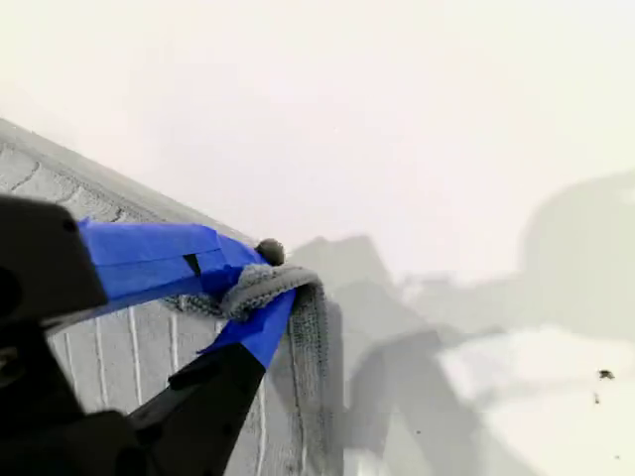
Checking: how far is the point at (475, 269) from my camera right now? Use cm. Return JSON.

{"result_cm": 15.0}

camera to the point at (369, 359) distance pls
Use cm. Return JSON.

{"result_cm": 17.8}

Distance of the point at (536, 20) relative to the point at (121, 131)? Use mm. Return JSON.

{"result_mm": 154}

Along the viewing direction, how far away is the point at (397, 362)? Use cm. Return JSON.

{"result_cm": 17.4}

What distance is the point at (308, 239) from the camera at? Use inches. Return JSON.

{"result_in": 6.7}

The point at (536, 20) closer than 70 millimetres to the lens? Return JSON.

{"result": false}

